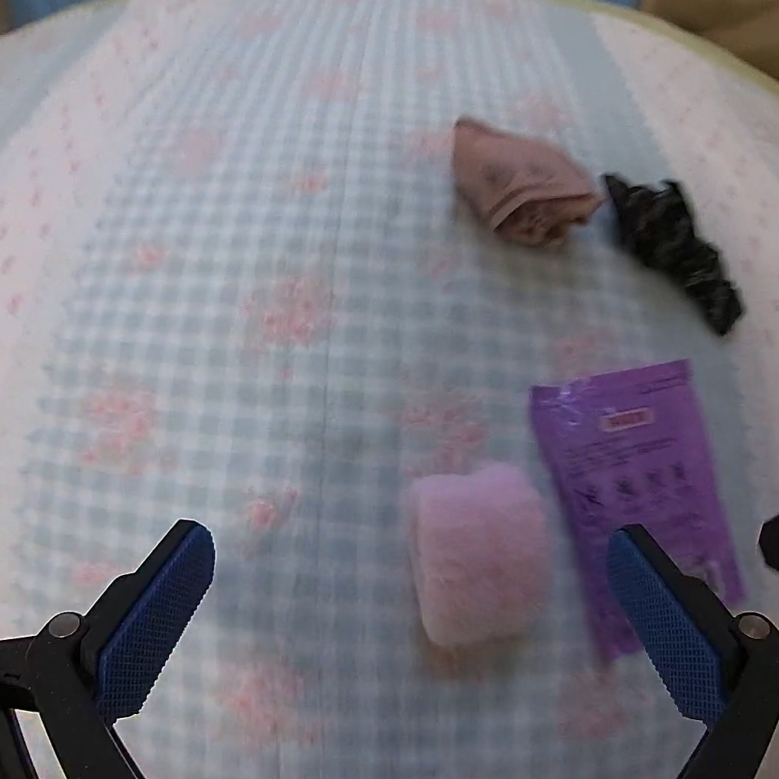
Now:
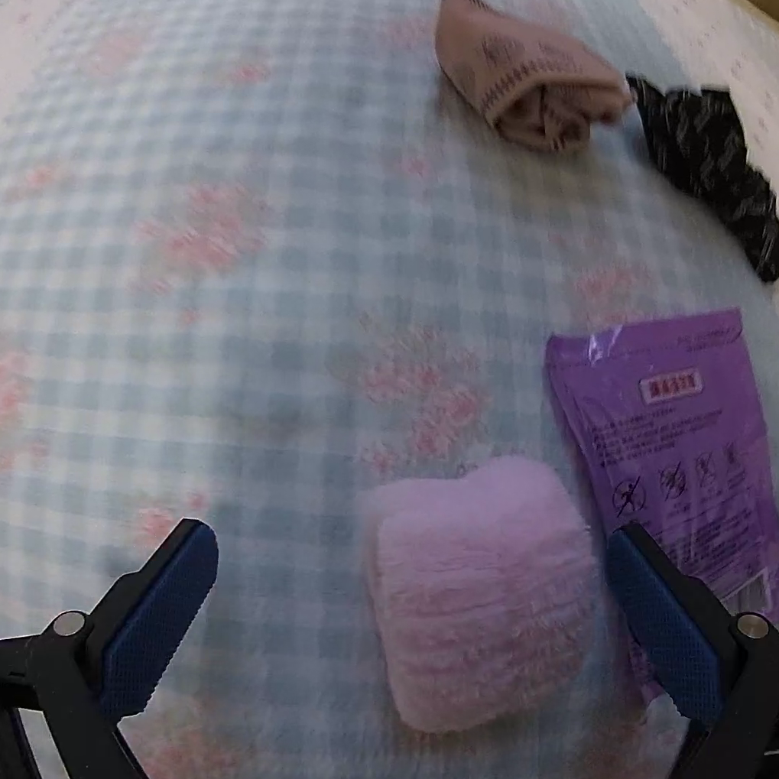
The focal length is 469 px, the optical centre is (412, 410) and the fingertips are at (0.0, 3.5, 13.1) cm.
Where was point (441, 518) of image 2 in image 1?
[456, 502]
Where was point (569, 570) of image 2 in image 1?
[546, 550]
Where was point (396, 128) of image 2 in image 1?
[424, 233]
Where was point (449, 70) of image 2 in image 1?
[462, 185]
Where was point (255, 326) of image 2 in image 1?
[331, 380]
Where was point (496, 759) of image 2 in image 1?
[498, 691]
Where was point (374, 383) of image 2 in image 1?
[413, 420]
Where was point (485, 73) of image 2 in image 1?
[487, 193]
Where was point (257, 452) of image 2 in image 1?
[334, 464]
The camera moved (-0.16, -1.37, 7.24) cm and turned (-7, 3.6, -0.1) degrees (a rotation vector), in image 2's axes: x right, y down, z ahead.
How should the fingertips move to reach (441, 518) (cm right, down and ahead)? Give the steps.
Same point in image 1: (456, 502)
Lens distortion: small
Without the rotation = (456, 502) rotated by (7, -3.6, 0.1) degrees = (426, 443)
Parallax in y = 443 - 518 = -75 px
Pixels from centre = 443 - 410 = 33 px
Depth = (focal length * move down - pixels from centre * move ahead) / parallax = (469 * (-1.37) - 33 * 7.24) / (-75) = (-642.53 - 238.92) / (-75) = -881.45 / (-75) = 11.8 cm
Right of the camera = (x - centre x) * depth / focal length = (441 - 412) * 11.8 / 469 = 0.7 cm
Down from the camera = (y - centre y) * depth / focal length = (518 - 410) * 11.8 / 469 = 2.7 cm
Offset = (right, down, depth) - fingertips = (0.7, 2.7, 11.8) - (0.0, 3.5, 13.1) = (0.7, -0.8, -1.3) cm
Between the fingers? yes
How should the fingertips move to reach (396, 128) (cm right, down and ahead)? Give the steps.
Same point in image 1: (424, 233)
Lens distortion: too large to triangulate
Depth by eye ~ 17.4 cm
Right of the camera ~ -0.7 cm
Down from the camera ~ -12.0 cm
Offset = (right, down, depth) - fingertips = (-0.7, -12.0, 17.4) - (0.0, 3.5, 13.1) = (-0.7, -15.5, 4.3) cm
Between the fingers? no
